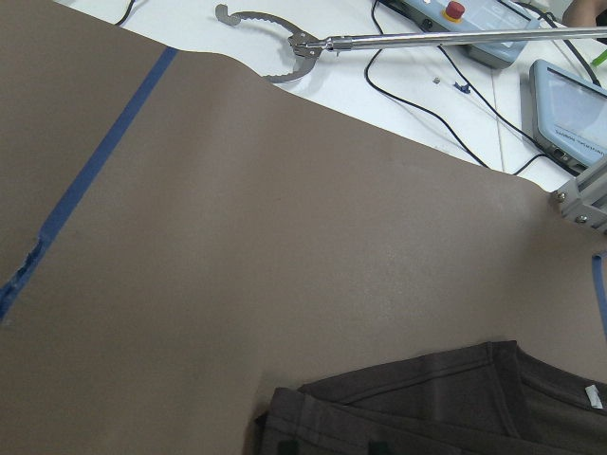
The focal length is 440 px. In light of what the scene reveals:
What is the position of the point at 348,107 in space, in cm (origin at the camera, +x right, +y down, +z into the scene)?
(5.7, -15.8, 56.7)

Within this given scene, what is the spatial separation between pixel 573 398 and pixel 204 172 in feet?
0.97

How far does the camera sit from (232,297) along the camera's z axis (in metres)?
0.27

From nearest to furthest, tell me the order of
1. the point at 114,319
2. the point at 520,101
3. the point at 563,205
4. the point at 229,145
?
the point at 114,319, the point at 229,145, the point at 563,205, the point at 520,101

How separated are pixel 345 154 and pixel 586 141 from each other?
471 millimetres

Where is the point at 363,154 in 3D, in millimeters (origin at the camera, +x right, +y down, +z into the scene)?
(50, -64, 368)

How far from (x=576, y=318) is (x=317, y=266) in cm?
21.0

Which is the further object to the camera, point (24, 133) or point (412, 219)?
point (412, 219)

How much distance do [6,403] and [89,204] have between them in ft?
0.38

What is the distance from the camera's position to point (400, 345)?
11.07 inches

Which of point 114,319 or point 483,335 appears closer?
point 114,319

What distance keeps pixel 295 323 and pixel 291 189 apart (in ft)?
0.34

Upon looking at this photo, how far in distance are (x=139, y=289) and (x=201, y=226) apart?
57 millimetres

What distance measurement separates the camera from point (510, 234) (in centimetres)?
36.8

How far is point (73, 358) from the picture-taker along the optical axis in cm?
22.1

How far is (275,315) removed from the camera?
0.875 ft

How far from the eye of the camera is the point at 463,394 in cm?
27.5

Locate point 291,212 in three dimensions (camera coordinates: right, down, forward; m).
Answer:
(-0.009, -0.012, 0.312)

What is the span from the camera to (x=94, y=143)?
294 millimetres

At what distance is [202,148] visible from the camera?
0.32m

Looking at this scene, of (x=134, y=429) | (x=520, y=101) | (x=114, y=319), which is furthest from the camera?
(x=520, y=101)

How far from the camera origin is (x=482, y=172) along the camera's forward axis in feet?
1.32

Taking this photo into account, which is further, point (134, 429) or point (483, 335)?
point (483, 335)
